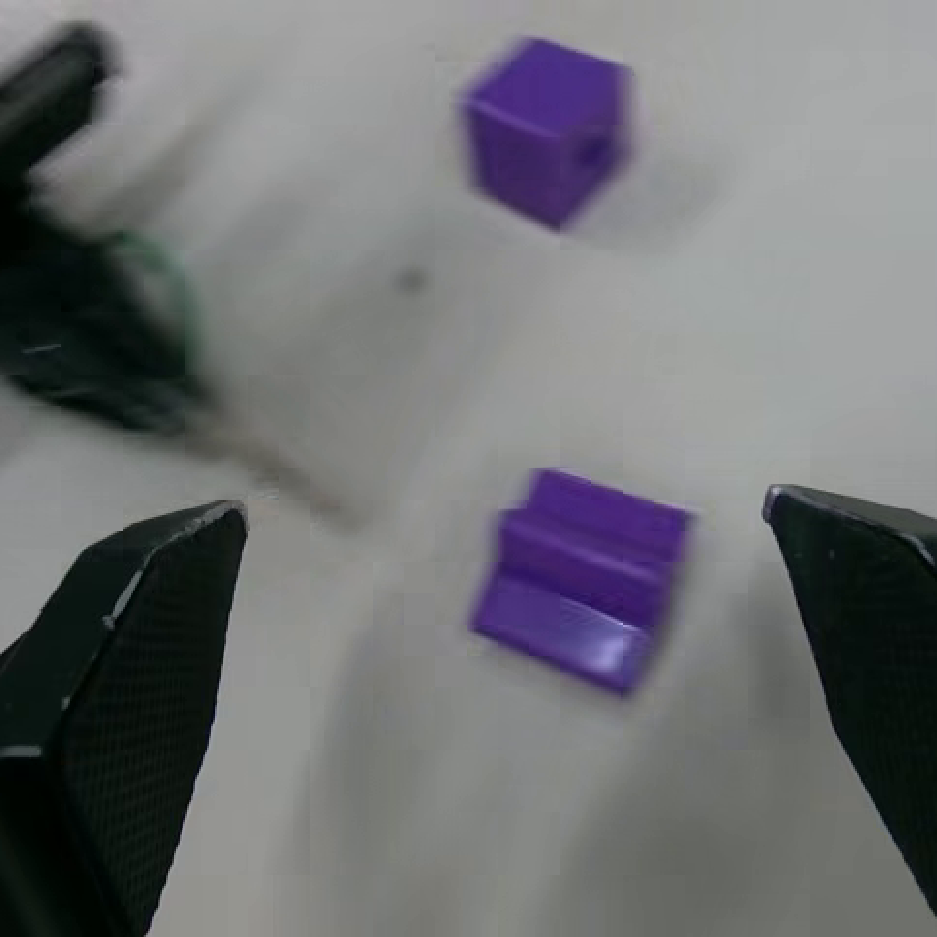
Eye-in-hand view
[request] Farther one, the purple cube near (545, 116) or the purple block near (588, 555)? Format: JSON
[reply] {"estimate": "purple cube"}
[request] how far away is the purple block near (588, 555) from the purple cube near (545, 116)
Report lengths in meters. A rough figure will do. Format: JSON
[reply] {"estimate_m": 0.10}
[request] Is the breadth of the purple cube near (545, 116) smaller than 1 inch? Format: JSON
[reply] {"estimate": false}
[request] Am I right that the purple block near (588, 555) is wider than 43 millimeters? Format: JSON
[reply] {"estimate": false}
